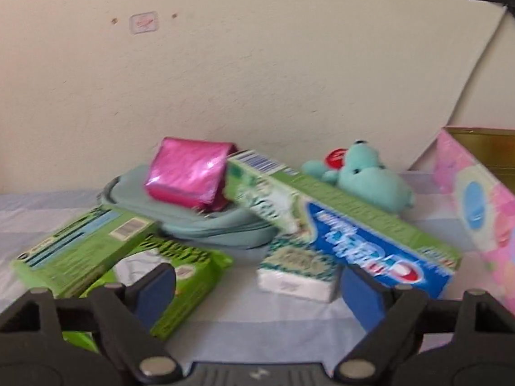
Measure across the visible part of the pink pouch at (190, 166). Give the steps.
Physical size ≈ 7.3 cm
Endpoints: (184, 207), (194, 140)
Apparent size = √((194 − 184)² + (207 − 140)²) = 68 px
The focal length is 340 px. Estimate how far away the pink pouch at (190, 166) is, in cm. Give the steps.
Depth = focal length × physical size / apparent size = 340 × 7.3 / 68 = 36.5 cm
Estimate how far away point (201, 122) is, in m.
0.418
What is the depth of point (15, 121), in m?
0.409
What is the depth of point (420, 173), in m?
0.427
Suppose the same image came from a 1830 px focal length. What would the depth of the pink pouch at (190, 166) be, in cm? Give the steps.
Depth = focal length × physical size / apparent size = 1830 × 7.3 / 68 = 196.5 cm
